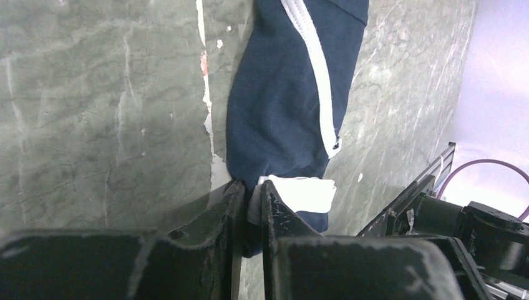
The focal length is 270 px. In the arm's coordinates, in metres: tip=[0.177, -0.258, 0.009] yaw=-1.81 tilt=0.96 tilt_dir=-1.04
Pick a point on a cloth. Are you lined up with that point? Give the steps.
Cloth: pixel (281, 145)
Going straight down, the gripper lands at: (244, 179)
Offset right in the image: about 0.017 m
Offset up in the image: about 0.020 m
Image right, in the arm's axes = (cos(yaw), sin(yaw)) = (cos(-1.81), sin(-1.81)) = (-0.237, -0.972)
Image up, in the arm's axes = (-sin(yaw), cos(yaw)) = (0.972, -0.237)
Move = offset right * image right + offset up * image up = 0.017 * (-0.237, -0.972) + 0.020 * (0.972, -0.237) = (0.015, -0.021) m
Goal = tip + move = (0.177, -0.258) + (0.015, -0.021) = (0.192, -0.279) m
Length of the move = sqrt(0.015^2 + (-0.021)^2) = 0.026 m
Lined up (within 0.02 m)? 0.026 >= 0.02, so no
